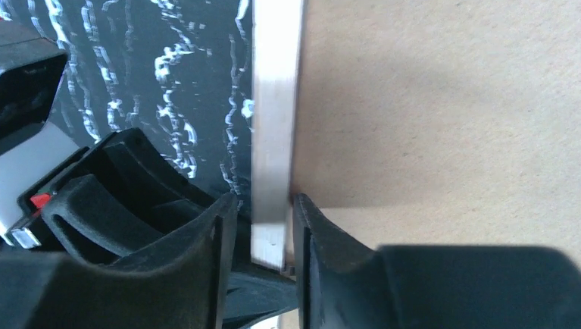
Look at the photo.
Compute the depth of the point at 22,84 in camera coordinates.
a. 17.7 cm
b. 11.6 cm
b.
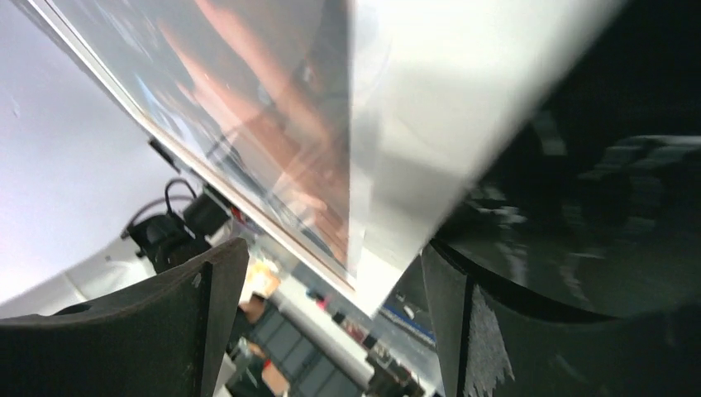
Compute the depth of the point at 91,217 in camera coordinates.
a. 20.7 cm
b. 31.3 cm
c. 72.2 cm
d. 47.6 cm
c.
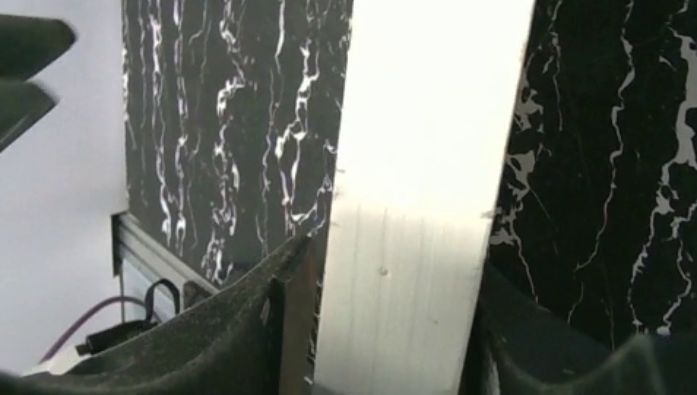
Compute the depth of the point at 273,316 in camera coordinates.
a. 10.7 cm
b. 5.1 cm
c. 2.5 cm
a.
